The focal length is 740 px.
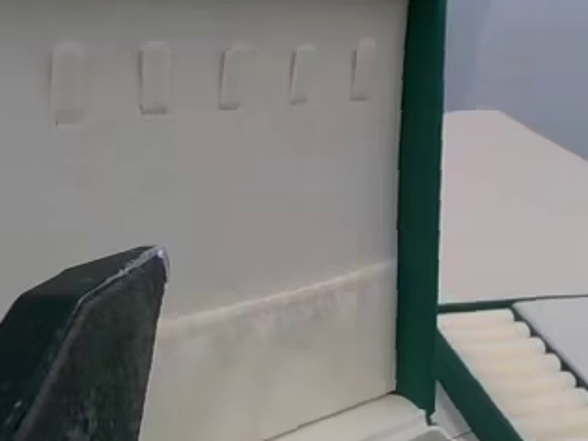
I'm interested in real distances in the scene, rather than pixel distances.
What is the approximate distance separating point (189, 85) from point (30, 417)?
0.491 ft

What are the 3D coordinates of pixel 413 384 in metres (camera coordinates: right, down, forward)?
(0.047, 0.063, 0.285)

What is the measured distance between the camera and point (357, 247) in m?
0.258

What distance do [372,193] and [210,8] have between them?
3.48 inches

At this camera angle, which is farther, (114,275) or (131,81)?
(131,81)

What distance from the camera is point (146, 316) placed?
0.097 m

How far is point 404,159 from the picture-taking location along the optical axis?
0.260 metres

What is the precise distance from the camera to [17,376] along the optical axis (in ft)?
0.222

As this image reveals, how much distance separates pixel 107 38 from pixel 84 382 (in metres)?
0.132

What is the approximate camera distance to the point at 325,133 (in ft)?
0.775

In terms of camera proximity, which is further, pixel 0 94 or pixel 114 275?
pixel 0 94

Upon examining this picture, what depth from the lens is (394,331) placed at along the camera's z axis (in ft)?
0.925

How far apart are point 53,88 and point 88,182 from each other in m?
0.025

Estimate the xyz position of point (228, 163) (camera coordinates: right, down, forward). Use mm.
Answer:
(-19, -17, 218)

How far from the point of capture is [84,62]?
7.34 inches

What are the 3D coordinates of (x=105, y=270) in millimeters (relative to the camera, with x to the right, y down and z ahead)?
(-22, 6, 90)

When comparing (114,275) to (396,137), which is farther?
(396,137)

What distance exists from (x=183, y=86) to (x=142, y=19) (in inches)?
0.84

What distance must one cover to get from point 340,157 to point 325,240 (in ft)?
0.092

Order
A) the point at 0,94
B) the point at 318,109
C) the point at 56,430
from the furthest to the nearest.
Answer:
the point at 318,109
the point at 0,94
the point at 56,430

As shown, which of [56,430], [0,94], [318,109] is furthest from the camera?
[318,109]

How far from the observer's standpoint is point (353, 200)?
9.91 inches

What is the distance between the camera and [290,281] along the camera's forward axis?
24.3 centimetres
